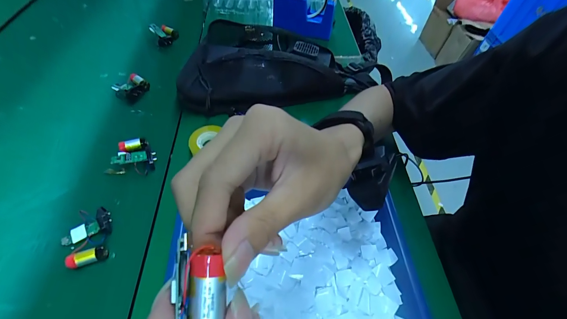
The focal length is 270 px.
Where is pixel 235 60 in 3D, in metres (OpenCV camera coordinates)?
(-0.077, -0.161, 0.431)

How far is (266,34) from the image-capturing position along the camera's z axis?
1.751ft

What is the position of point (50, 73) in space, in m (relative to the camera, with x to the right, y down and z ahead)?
(-0.432, -0.160, 0.494)

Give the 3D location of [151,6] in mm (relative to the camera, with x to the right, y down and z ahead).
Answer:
(-434, -503, 877)

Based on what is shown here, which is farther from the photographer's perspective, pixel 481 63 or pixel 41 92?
pixel 41 92

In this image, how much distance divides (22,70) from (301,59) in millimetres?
507

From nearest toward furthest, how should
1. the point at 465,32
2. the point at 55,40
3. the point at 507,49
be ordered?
the point at 507,49 < the point at 55,40 < the point at 465,32

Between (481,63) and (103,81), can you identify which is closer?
(481,63)

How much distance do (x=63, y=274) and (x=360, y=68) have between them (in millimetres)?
549

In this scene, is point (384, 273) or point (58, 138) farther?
point (58, 138)

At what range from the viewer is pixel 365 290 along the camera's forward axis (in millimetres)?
275

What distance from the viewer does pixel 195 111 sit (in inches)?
17.05

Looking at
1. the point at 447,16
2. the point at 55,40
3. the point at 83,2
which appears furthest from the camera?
the point at 447,16

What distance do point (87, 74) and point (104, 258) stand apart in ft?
1.185

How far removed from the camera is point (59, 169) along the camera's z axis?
0.366 metres

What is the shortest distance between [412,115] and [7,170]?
0.531m

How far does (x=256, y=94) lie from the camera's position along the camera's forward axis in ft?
1.435

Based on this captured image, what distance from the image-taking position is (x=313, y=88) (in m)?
0.455

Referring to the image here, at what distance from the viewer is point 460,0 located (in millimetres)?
1896

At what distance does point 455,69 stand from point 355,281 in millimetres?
245

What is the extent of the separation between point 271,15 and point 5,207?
2.100ft

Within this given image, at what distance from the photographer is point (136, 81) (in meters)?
0.472

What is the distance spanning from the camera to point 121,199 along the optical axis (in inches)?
13.68
